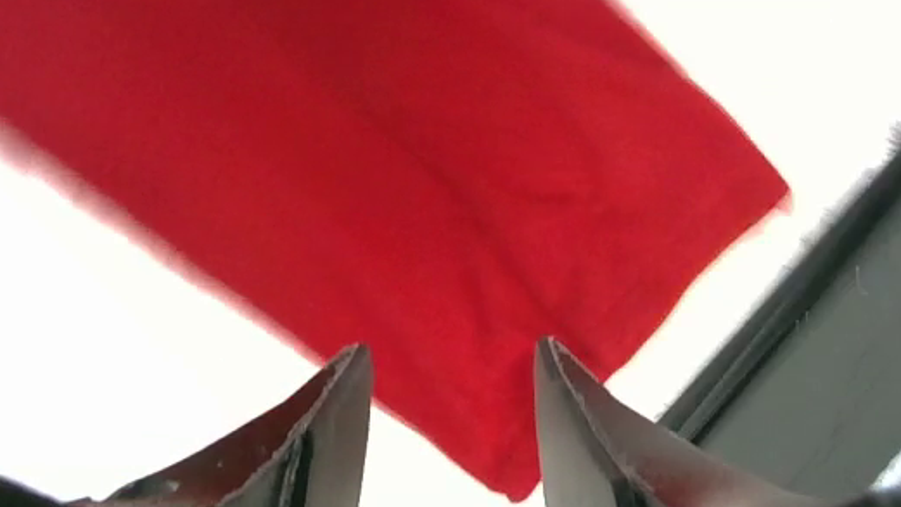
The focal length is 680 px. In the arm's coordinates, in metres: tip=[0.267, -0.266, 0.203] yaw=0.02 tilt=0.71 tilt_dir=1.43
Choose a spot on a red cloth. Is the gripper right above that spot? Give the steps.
Red cloth: pixel (325, 68)
Going straight down, the gripper lands at: (403, 246)
Error right in the picture ≈ -0.032 m
Error up in the picture ≈ 0.082 m
Picture right, in the arm's axes = (cos(yaw), sin(yaw)) = (cos(0.02), sin(0.02)) = (1.000, 0.020)
Picture up, in the arm's axes = (-sin(yaw), cos(yaw)) = (-0.020, 1.000)
Move = error right * picture right + error up * picture up = -0.032 * (1.000, 0.020) + 0.082 * (-0.020, 1.000) = (-0.034, 0.081) m
New position = tip + move = (0.267, -0.266) + (-0.034, 0.081) = (0.233, -0.185) m
Length of the move = sqrt((-0.034)^2 + 0.081^2) = 0.088 m
Lined up (within 0.02 m)? 0.088 >= 0.02, so no
